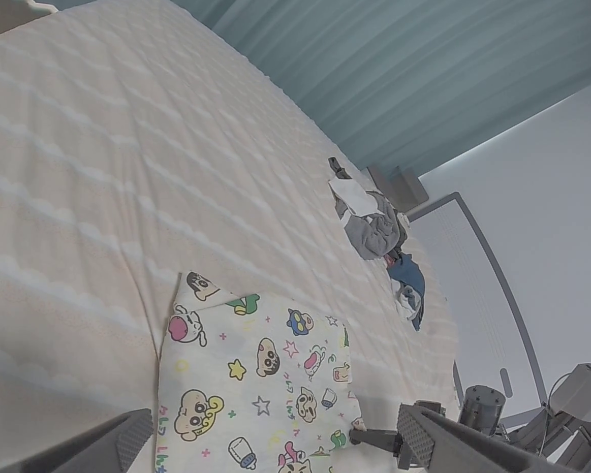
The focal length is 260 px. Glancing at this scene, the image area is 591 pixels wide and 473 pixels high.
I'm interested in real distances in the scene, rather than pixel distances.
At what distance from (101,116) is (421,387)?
40.64 inches

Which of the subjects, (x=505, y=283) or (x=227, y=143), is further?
(x=505, y=283)

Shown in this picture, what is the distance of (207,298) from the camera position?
0.272 m

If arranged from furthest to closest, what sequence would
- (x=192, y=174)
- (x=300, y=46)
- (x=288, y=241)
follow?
1. (x=300, y=46)
2. (x=288, y=241)
3. (x=192, y=174)

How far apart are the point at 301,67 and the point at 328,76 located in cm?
15.7

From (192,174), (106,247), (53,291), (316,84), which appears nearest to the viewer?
(53,291)

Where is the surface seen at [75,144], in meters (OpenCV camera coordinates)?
(-0.268, -0.128, 0.262)

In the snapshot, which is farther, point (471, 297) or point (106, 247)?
point (471, 297)

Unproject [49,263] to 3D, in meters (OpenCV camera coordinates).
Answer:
(-0.225, 0.015, 0.182)

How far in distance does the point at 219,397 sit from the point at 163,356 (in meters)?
0.066

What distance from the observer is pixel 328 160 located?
3.553 ft

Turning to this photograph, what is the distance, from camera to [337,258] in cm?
67.0

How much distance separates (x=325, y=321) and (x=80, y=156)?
431 mm

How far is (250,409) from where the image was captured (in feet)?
0.761

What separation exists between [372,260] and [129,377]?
2.703ft

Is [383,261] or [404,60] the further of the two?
[404,60]

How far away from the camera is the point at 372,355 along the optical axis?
1.844ft

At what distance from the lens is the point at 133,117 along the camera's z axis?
0.361m

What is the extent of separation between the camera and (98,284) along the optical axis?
8.30 inches

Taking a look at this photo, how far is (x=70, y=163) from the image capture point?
246mm

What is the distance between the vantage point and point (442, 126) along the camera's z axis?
1.685 m

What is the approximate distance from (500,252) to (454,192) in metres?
0.560

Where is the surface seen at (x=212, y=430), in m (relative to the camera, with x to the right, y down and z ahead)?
(-0.074, 0.172, 0.189)
